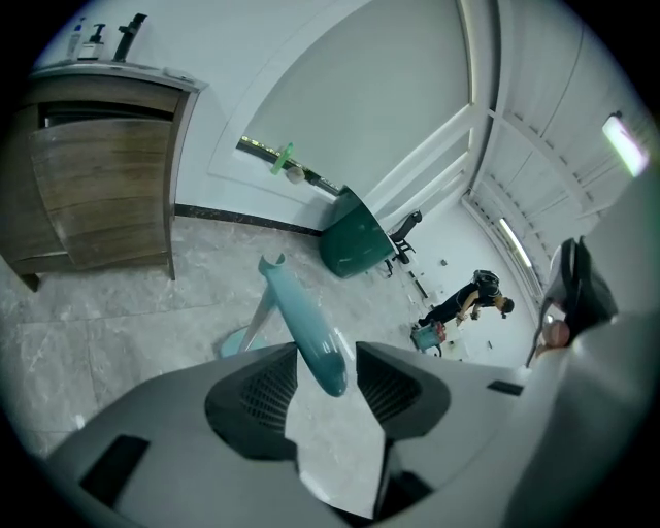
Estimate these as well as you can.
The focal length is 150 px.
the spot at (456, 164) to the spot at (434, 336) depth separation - 0.27 meters
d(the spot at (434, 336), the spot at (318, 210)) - 2.02 meters
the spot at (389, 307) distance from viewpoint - 1.97 meters
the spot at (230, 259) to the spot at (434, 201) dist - 3.69 meters
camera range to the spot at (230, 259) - 0.87 meters
